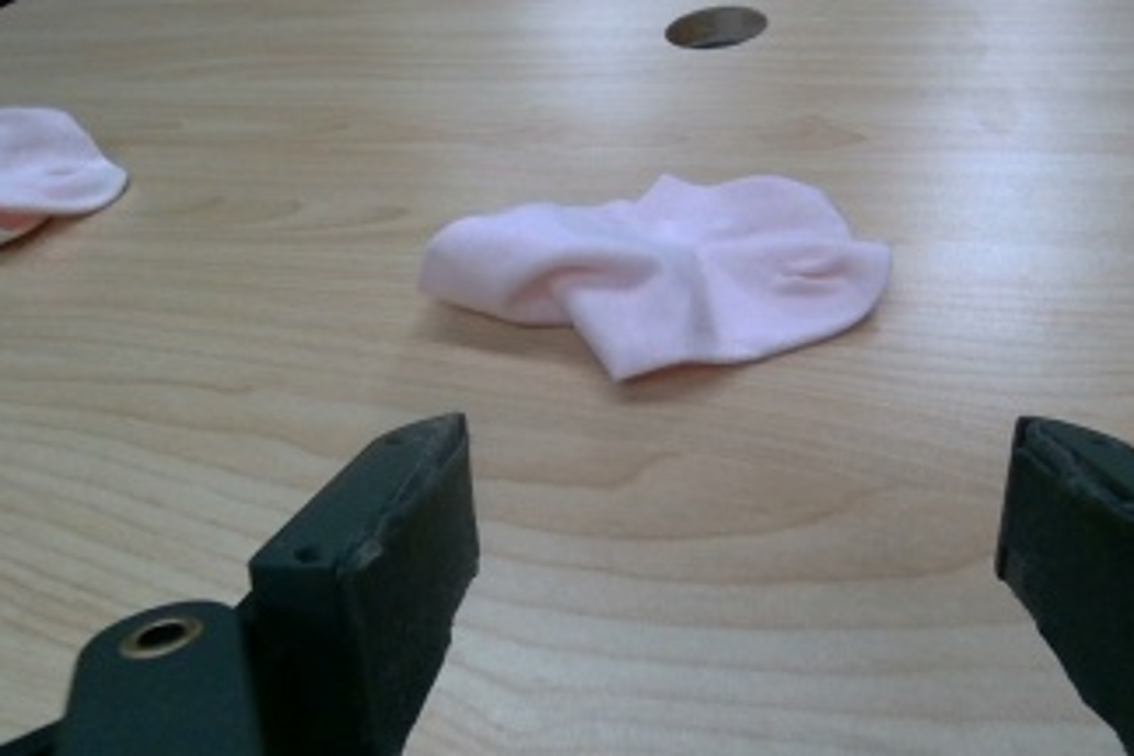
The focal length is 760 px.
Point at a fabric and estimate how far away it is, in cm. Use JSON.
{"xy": [712, 274], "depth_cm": 22.6}
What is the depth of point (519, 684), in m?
0.16
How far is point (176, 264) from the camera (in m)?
0.29
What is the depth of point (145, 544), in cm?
19.6
